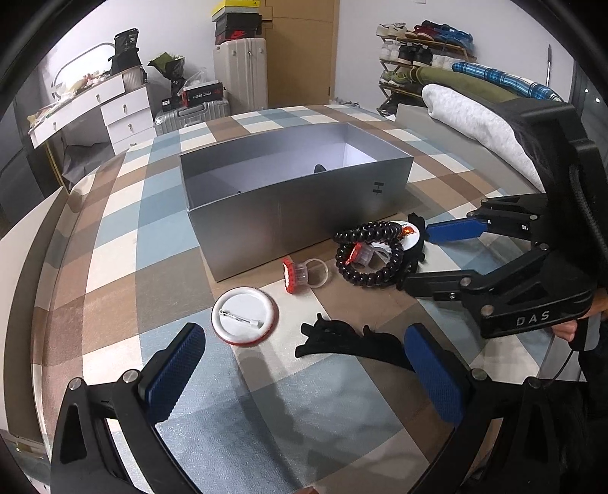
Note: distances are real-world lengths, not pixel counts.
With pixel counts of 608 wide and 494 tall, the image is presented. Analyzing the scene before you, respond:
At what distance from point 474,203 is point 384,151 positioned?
16.6 centimetres

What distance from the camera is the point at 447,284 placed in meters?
0.124

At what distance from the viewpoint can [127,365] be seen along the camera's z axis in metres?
0.112

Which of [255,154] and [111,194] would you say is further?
[111,194]

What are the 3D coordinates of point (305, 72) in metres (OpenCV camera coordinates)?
(0.010, -1.805, 1.717)

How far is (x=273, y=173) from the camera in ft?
0.740

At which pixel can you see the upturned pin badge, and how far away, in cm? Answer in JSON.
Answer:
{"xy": [245, 317], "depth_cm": 14.2}

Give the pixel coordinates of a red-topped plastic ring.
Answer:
(302, 272)

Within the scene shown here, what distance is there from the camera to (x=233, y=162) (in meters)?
0.198

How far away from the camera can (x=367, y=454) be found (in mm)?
89

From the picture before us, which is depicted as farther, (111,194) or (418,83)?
(418,83)

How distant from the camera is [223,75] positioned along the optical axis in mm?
1188

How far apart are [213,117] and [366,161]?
4.330ft

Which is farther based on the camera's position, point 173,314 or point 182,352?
point 173,314

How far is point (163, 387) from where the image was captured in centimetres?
6.3

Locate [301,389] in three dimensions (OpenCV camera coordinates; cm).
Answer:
(-0.1, 7.1, 11.6)

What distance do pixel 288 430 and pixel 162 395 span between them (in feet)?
0.231

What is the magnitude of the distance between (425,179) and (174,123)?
136.6cm

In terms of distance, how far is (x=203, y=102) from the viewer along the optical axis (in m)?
1.049
